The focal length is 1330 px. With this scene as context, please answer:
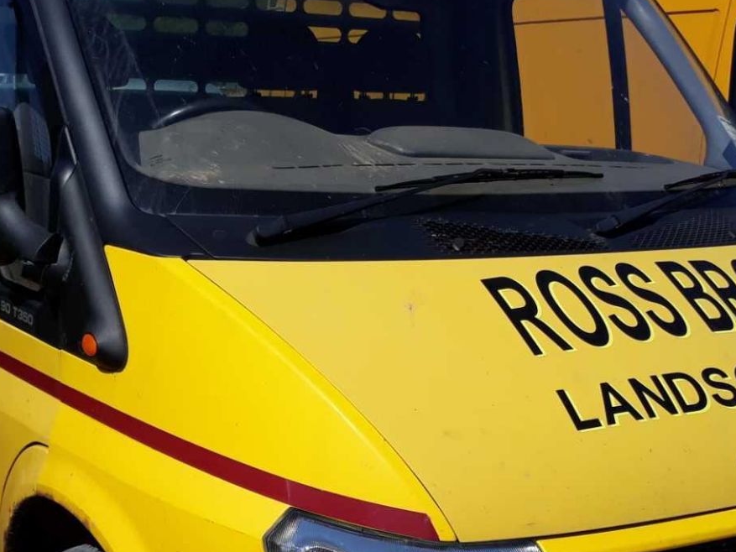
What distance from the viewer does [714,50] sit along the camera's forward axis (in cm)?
566

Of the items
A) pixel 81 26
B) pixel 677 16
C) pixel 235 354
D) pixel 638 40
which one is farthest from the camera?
pixel 677 16

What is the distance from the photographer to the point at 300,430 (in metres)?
2.31

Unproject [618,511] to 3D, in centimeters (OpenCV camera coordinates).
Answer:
(45, 42, 238)

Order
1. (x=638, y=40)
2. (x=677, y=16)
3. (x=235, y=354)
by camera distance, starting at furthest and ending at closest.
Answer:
(x=677, y=16) > (x=638, y=40) > (x=235, y=354)

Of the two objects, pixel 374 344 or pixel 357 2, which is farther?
pixel 357 2

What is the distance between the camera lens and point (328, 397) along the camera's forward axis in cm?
232

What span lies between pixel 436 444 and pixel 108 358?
2.44 feet

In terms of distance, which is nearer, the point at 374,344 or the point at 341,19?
the point at 374,344

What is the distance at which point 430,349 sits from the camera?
8.14 ft

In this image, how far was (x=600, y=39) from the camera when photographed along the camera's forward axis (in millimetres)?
3945

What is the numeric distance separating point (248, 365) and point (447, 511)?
449 mm

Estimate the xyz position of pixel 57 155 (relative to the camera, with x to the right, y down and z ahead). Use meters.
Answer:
(-0.67, -0.26, 2.89)

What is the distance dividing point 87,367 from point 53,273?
22cm

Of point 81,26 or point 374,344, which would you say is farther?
point 81,26

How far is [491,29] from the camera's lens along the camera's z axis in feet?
12.5

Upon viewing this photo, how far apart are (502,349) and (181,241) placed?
66 cm

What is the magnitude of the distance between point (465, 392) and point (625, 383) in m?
0.35

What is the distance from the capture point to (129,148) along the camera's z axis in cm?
285

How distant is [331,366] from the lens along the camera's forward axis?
7.79 ft

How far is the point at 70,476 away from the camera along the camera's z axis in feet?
9.01

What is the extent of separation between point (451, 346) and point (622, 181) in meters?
1.00

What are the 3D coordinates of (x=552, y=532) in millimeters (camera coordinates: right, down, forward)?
(323, 448, 2311)
